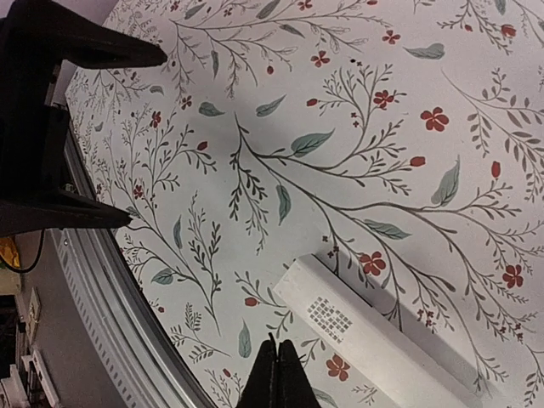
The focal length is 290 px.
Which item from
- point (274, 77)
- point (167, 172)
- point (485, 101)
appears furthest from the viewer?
point (167, 172)

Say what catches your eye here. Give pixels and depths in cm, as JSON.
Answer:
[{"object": "metal rail", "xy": [127, 323], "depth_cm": 27.2}]

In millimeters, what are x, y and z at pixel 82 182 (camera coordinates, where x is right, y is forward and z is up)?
(-270, 350, 28)

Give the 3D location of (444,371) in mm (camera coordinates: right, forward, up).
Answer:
(101, 131, -100)

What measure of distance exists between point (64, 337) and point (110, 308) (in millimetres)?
203

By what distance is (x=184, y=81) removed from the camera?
261 millimetres

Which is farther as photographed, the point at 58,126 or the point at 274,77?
the point at 274,77

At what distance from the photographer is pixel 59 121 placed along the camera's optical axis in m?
0.138

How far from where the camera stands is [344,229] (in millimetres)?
175

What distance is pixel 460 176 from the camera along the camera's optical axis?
14.3 centimetres

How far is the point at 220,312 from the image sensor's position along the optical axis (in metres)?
0.213

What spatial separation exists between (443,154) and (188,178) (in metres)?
0.197

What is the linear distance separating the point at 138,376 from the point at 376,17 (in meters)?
0.408

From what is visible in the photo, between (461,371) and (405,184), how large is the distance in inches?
4.81

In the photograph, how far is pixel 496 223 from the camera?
0.130 metres

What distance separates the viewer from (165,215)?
253 mm

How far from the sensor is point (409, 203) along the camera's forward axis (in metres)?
0.157

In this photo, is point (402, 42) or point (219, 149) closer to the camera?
point (402, 42)
